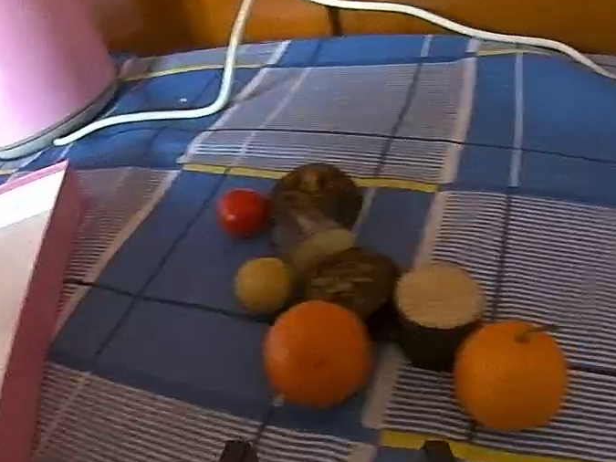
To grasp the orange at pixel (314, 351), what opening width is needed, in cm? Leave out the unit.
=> 3.9
